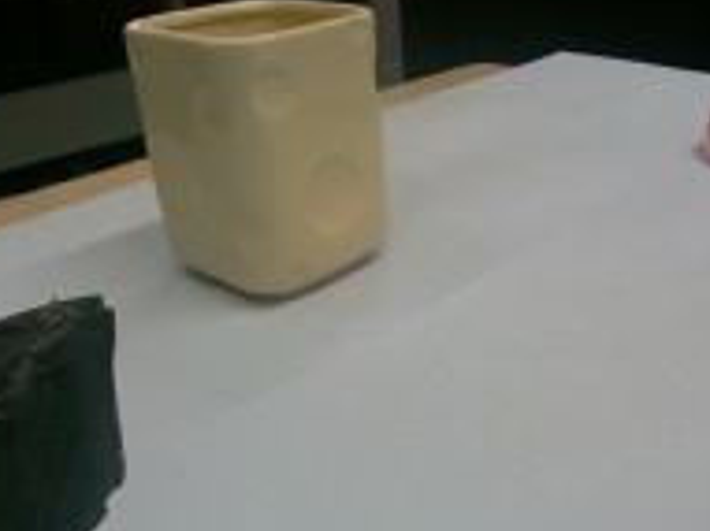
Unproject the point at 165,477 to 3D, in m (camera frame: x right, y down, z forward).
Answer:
(-0.058, 0.066, 0.253)

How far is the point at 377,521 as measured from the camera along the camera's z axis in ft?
0.748

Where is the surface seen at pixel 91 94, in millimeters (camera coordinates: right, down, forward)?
(-564, -368, 1829)

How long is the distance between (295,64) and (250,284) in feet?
0.300

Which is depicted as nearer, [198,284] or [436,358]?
[436,358]

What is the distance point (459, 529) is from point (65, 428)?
0.162m

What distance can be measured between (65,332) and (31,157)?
185.1cm

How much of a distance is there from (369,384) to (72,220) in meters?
0.237

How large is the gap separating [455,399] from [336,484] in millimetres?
56

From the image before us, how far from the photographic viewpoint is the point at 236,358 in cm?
31.2

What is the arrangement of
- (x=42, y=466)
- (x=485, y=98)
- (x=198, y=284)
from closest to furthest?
(x=42, y=466), (x=198, y=284), (x=485, y=98)

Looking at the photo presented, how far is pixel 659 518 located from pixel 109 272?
273 millimetres

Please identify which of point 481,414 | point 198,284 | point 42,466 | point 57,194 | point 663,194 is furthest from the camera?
point 57,194

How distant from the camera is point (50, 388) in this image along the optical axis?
8.1cm

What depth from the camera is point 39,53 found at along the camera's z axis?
6.030 feet

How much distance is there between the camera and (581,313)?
321 millimetres

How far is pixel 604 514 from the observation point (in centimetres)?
22.1

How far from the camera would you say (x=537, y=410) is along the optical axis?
26.7 centimetres

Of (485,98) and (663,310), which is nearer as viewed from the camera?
(663,310)

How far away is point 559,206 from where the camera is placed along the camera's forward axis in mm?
421

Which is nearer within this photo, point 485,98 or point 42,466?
point 42,466

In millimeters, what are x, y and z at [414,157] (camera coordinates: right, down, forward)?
(38, -67, 505)

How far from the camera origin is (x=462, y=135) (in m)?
0.539
